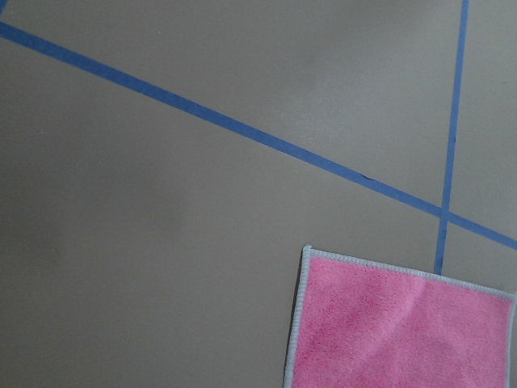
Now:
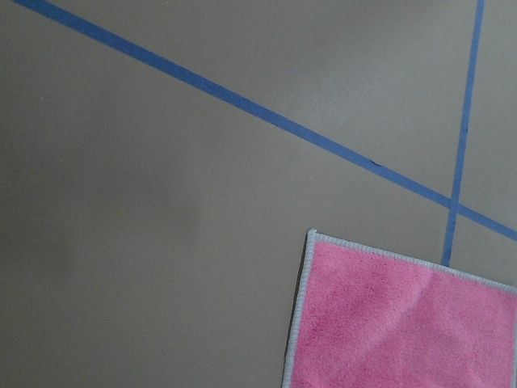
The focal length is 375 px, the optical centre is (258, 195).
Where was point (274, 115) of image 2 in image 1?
[266, 136]
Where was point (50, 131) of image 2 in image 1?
[50, 163]
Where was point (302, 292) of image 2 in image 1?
[299, 307]
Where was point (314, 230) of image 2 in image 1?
[309, 246]
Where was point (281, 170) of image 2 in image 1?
[275, 189]
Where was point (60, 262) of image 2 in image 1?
[64, 290]
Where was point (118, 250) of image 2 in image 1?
[119, 276]
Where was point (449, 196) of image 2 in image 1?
[439, 206]
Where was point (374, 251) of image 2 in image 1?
[368, 264]
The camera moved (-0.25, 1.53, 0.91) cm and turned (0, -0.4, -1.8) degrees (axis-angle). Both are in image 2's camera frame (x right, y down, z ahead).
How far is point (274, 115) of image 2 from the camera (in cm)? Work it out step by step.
Same point in image 1: (266, 136)
Lens distortion: small
With the camera's turn undone = (266, 136) rotated by (0, 0.4, 1.8) degrees = (270, 136)
Disparity in y = 136 - 115 = 21 px
Pixels from centre = 136 - 195 = -59 px
Depth = (focal length * move down - pixels from centre * move ahead) / disparity = (375 * 1.53 - (-59) * 0.91) / 21 = (573.75 - (-53.69)) / 21 = 627.44 / 21 = 29.9 cm
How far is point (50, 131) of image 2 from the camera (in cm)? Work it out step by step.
Same point in image 1: (50, 163)
Lens distortion: small
With the camera's turn undone = (50, 163) rotated by (0, 0.4, 1.8) degrees = (55, 157)
Disparity in y = 157 - 131 = 26 px
Pixels from centre = 157 - 195 = -38 px
Depth = (focal length * move down - pixels from centre * move ahead) / disparity = (375 * 1.53 - (-38) * 0.91) / 26 = (573.75 - (-34.58)) / 26 = 608.33 / 26 = 23.4 cm
